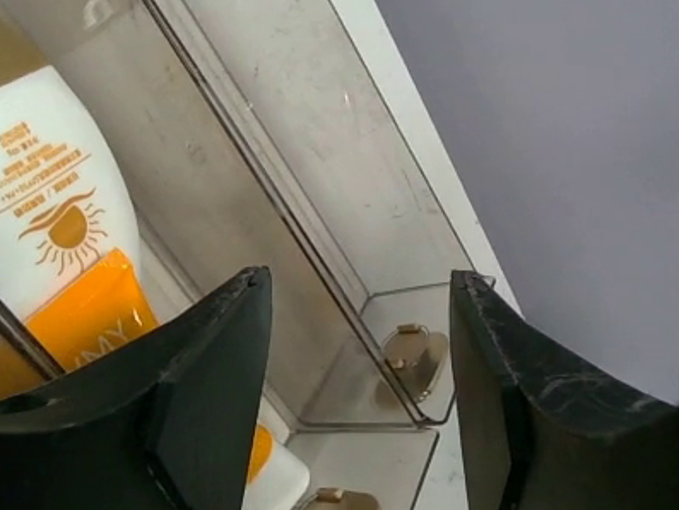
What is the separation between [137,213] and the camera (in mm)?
230

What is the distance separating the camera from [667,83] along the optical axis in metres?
0.384

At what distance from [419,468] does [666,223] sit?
302mm

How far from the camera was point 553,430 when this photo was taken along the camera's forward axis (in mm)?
61

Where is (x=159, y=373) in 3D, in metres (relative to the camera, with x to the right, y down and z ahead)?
(-0.023, 0.015, 0.088)

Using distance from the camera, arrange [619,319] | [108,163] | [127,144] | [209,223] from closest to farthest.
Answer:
[108,163], [127,144], [209,223], [619,319]

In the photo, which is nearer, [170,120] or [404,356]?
[170,120]

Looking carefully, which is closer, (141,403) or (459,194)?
(141,403)

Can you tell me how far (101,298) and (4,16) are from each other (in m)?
0.093

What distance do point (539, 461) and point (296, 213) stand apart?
0.239 meters

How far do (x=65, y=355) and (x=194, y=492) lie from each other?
0.303 feet

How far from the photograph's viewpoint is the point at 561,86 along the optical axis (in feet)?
1.343

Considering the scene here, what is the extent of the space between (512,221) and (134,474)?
0.438 metres

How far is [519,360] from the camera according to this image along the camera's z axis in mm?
91

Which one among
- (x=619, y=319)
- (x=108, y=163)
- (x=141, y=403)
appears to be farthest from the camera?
(x=619, y=319)

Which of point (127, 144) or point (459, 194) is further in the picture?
point (459, 194)

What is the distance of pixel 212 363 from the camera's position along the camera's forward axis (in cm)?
10.4

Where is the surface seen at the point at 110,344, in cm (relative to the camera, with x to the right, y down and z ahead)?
(-6.0, 2.3, 18.3)

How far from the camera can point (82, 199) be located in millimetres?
185

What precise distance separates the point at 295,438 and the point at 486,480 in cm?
18.0

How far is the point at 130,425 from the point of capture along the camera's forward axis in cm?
7.2

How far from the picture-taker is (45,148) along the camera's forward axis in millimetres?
178

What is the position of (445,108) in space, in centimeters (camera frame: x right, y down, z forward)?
(7.2, -9.9, 44.5)
